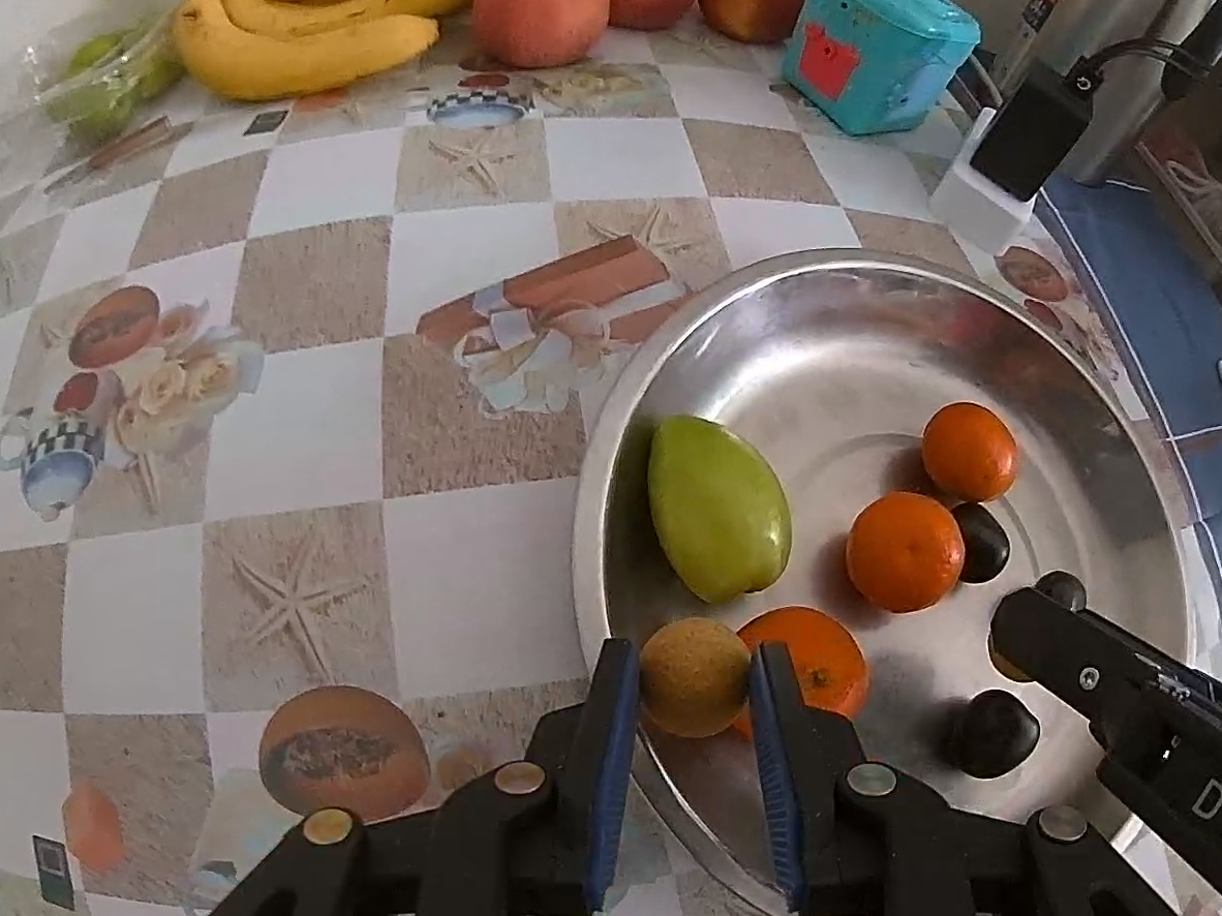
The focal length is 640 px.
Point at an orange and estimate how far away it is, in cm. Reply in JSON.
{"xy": [902, 539], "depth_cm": 17.6}
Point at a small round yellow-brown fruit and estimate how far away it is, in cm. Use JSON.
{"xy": [695, 665], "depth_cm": 12.3}
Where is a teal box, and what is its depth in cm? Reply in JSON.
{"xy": [879, 44], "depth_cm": 24.7}
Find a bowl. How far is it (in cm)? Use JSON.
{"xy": [827, 357], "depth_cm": 22.7}
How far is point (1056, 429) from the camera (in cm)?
23.3
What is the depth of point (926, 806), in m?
0.075
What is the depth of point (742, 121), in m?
0.284
